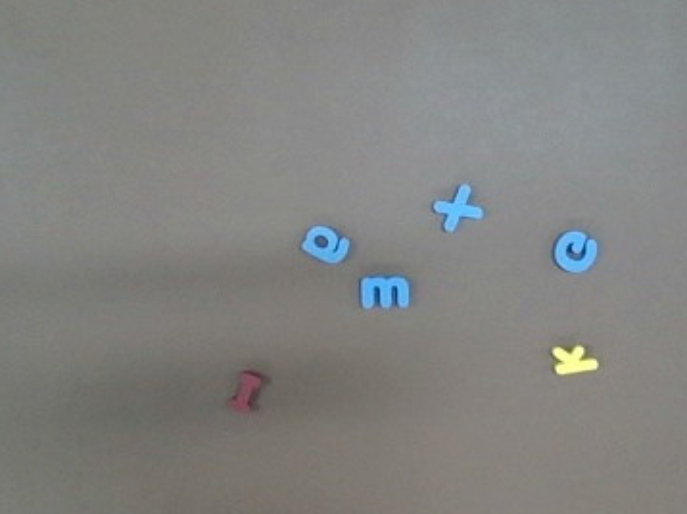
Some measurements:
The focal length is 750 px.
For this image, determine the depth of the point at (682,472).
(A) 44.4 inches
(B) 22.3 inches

B

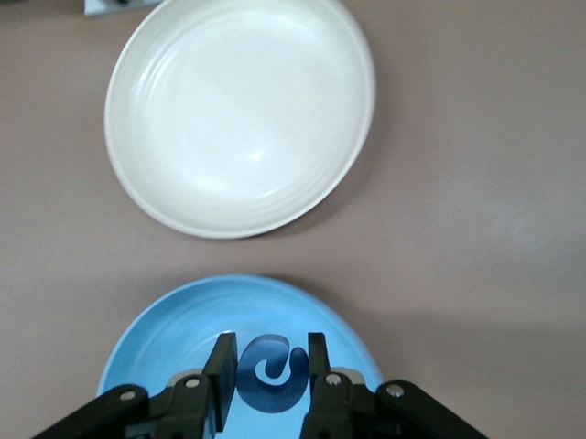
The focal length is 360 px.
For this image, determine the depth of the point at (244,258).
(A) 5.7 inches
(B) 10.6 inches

B

